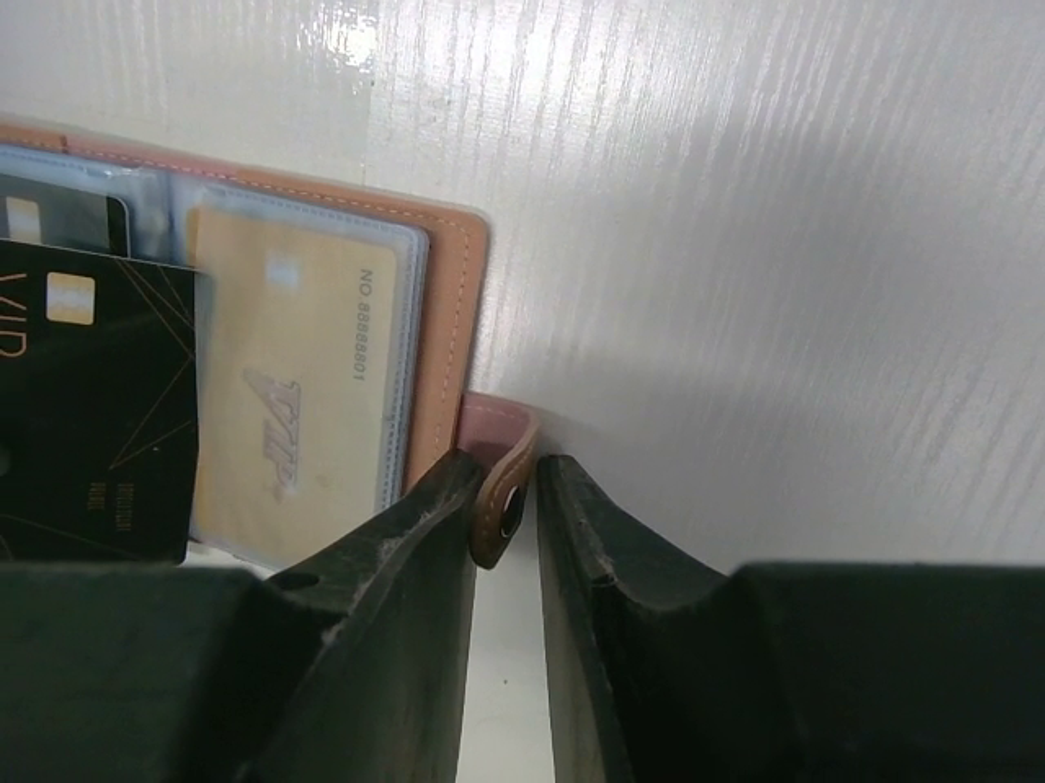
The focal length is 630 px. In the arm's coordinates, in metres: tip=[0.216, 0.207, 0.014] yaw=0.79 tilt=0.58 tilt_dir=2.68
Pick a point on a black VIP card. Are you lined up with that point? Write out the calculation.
Black VIP card: pixel (95, 327)
Spot straight below the gripper: (516, 465)
Error right in the image ≈ -0.092 m
Error up in the image ≈ 0.034 m
Image right, in the arm's axes = (cos(yaw), sin(yaw)) = (cos(0.79), sin(0.79)) = (0.704, 0.710)
Image up, in the arm's axes = (-sin(yaw), cos(yaw)) = (-0.710, 0.704)
Move = error right × image right + error up × image up = -0.092 × (0.704, 0.710) + 0.034 × (-0.710, 0.704) = (-0.089, -0.041) m
New position = tip + move = (0.216, 0.207) + (-0.089, -0.041) = (0.127, 0.166) m
Length of the move = √((-0.089)² + (-0.041)²) = 0.098 m
Lined up (within 0.02 m)? 0.098 ≥ 0.02, so no
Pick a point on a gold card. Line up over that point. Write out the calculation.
Gold card: pixel (299, 322)
Spot straight below the gripper: (516, 465)
Error right in the image ≈ -0.049 m
Error up in the image ≈ 0.034 m
Image right, in the arm's axes = (cos(yaw), sin(yaw)) = (cos(0.79), sin(0.79)) = (0.704, 0.710)
Image up, in the arm's axes = (-sin(yaw), cos(yaw)) = (-0.710, 0.704)
Move = error right × image right + error up × image up = -0.049 × (0.704, 0.710) + 0.034 × (-0.710, 0.704) = (-0.059, -0.011) m
New position = tip + move = (0.216, 0.207) + (-0.059, -0.011) = (0.157, 0.196) m
Length of the move = √((-0.059)² + (-0.011)²) = 0.060 m
Lined up to begin with (within 0.02 m)? 0.060 ≥ 0.02, so no
